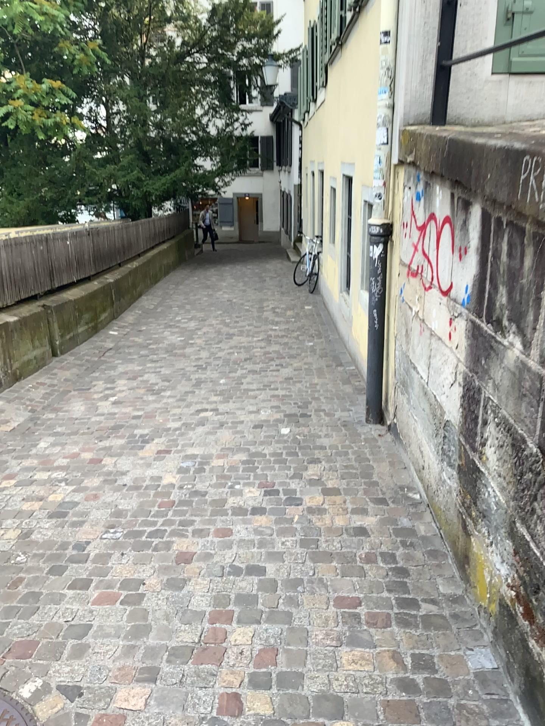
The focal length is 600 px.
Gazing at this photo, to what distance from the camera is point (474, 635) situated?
2.11 m

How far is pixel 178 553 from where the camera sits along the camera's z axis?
107 inches

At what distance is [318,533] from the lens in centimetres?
285

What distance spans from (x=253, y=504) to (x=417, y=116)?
2.35m

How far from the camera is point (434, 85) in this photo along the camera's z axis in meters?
3.40

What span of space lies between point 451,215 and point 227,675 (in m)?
1.95

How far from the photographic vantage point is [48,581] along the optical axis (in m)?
2.53

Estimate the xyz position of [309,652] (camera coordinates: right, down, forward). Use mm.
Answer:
(130, 1019, 2072)

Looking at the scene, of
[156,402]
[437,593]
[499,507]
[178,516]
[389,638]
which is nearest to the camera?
[499,507]

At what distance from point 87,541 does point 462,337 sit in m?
1.92

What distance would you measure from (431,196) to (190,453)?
2.10 metres

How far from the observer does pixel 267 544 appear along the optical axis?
2.76 m

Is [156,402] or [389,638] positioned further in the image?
[156,402]

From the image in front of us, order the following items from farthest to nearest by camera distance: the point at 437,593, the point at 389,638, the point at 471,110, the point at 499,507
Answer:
the point at 471,110 > the point at 437,593 > the point at 389,638 > the point at 499,507

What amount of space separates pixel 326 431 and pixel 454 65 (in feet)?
7.70

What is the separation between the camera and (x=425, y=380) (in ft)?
10.3

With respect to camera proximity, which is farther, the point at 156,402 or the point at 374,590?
the point at 156,402

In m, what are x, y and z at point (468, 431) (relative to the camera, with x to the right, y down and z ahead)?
(0.76, 0.30, 2.34)

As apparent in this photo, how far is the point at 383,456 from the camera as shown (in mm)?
3672

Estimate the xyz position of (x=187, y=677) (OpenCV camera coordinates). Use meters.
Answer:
(-0.27, 1.05, 1.97)

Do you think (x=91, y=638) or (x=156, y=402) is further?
(x=156, y=402)

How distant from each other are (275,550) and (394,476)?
979mm

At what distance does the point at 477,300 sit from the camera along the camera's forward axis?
2240mm
